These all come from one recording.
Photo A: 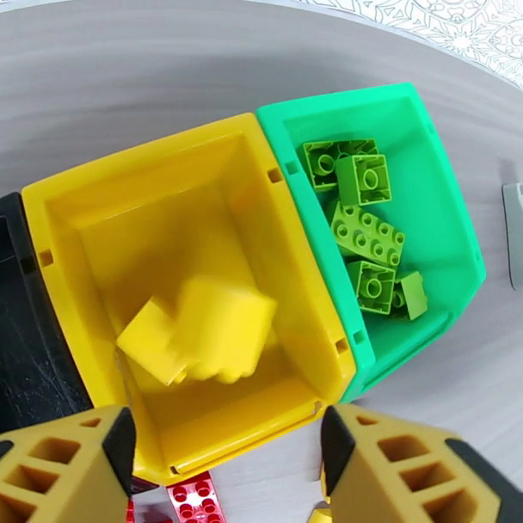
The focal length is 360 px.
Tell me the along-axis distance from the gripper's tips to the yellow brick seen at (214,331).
9.4 cm.
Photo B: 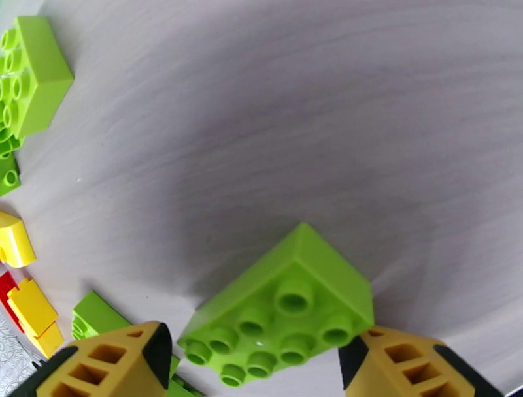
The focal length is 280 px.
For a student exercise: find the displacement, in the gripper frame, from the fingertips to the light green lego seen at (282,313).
Right: 0.3 cm; up: 3.3 cm; back: 1.5 cm.
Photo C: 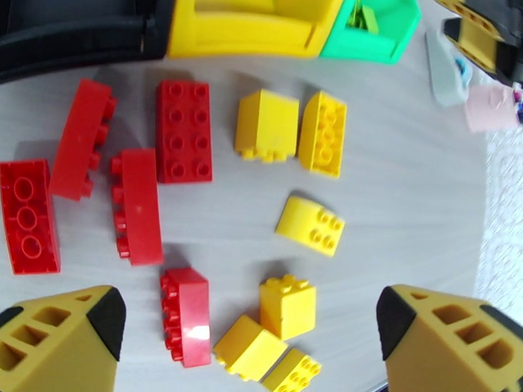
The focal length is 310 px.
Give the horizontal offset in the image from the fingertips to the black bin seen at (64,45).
Left: 9.6 cm.
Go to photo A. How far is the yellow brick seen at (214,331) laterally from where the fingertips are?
Left: 0.3 cm.
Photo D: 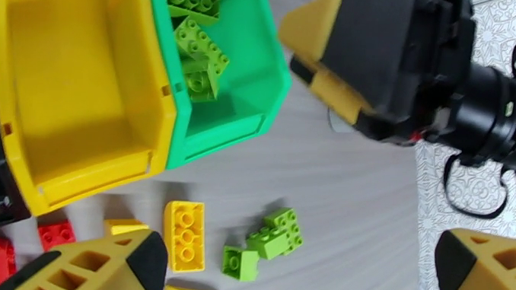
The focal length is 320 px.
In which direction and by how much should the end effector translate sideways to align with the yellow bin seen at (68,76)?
Left: 18.2 cm.
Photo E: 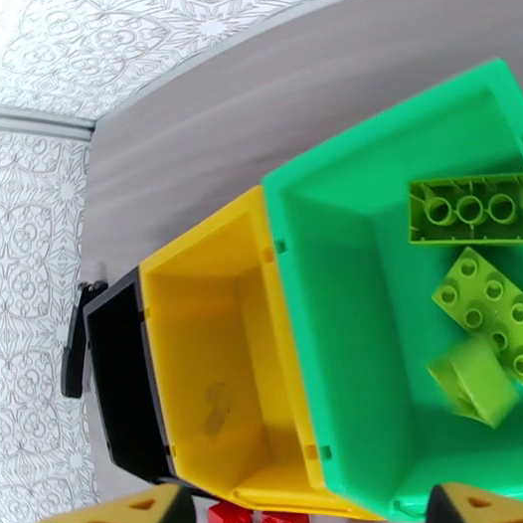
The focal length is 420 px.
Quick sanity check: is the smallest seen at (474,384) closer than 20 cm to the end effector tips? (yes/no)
Yes.
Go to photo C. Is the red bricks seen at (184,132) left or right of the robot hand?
Left.
